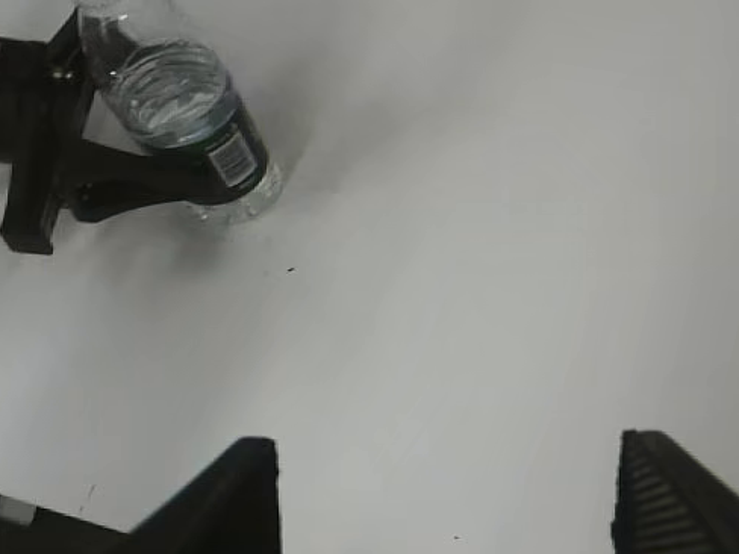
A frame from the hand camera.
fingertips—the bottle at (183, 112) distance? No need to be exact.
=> Around 0.32 meters.
